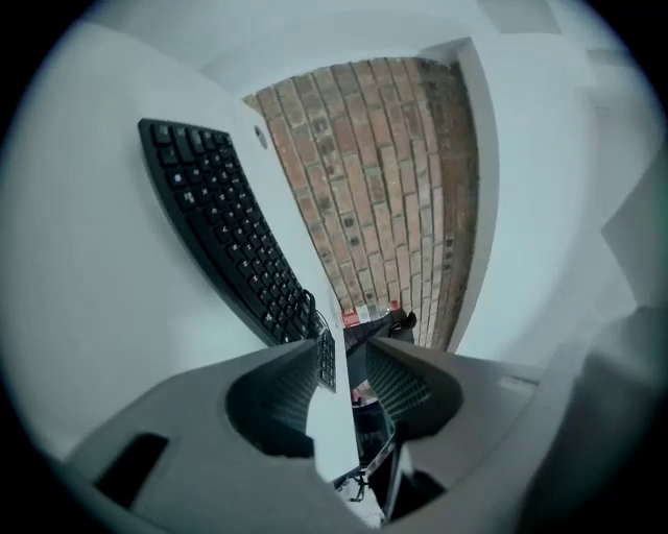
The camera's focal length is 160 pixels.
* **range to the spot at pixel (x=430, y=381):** 4.2 cm.
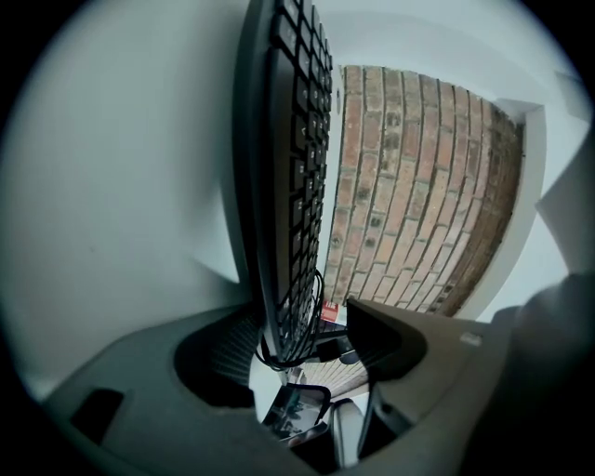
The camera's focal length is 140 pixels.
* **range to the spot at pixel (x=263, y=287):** 6.0 cm.
